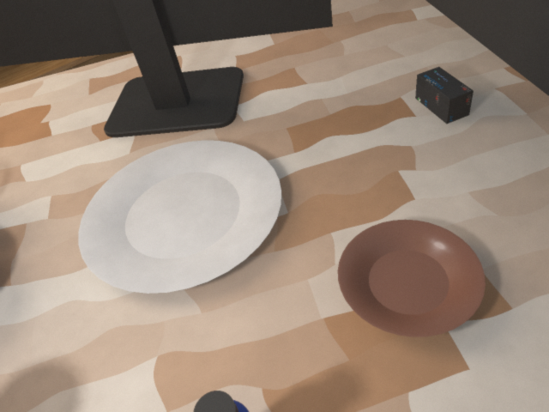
- depth of the surface at x=88, y=233: 59 centimetres
- the monitor at x=153, y=50 observed depth: 70 centimetres
- depth reading for the plate at x=179, y=216: 60 centimetres
- the surface at x=244, y=203 distance from viewpoint: 60 centimetres
- the box at x=443, y=94 observed depth: 64 centimetres
